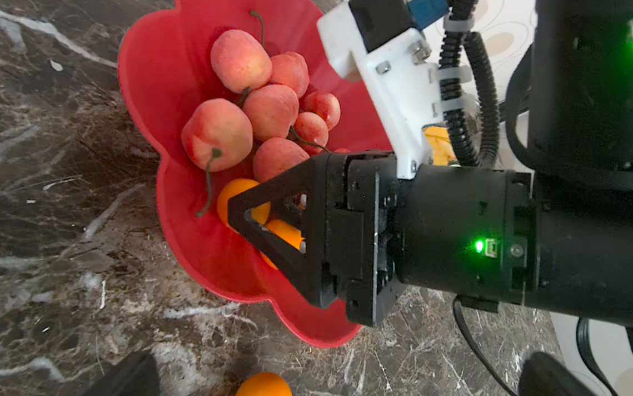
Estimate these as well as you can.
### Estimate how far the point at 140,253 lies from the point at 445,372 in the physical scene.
Around 31.6 cm

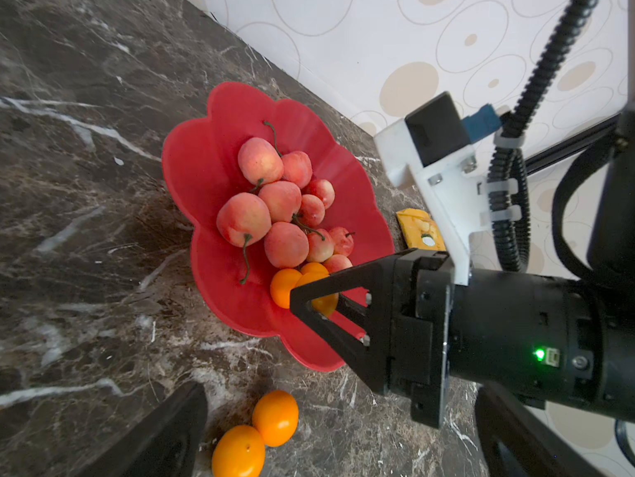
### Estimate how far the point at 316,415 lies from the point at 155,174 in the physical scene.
Around 23.5 cm

